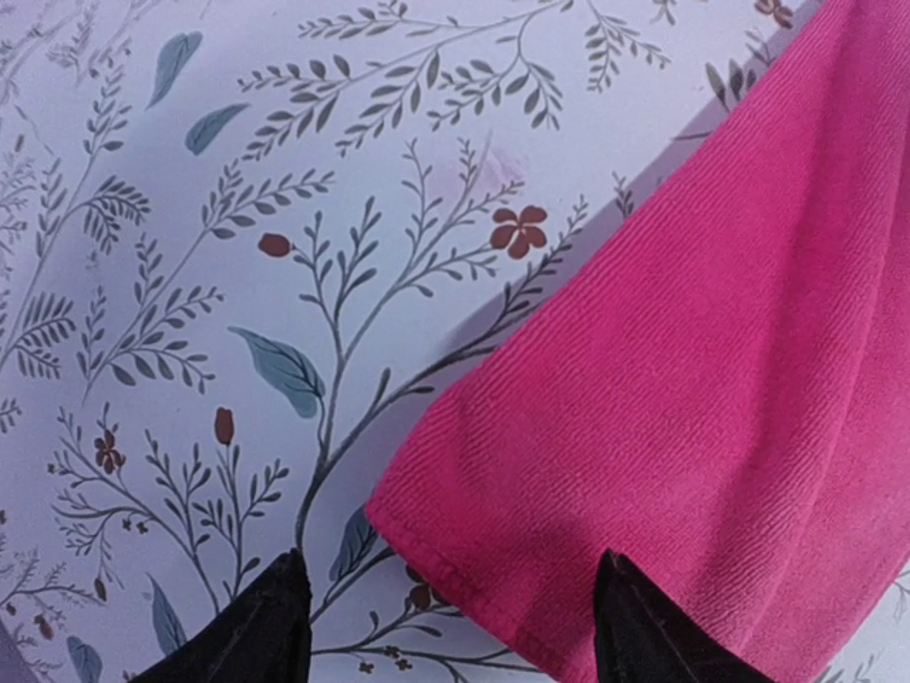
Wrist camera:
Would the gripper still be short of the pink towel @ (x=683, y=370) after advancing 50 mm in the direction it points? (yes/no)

No

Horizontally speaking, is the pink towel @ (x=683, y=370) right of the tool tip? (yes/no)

Yes

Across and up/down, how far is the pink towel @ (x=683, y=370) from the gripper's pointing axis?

51 mm right and 38 mm up

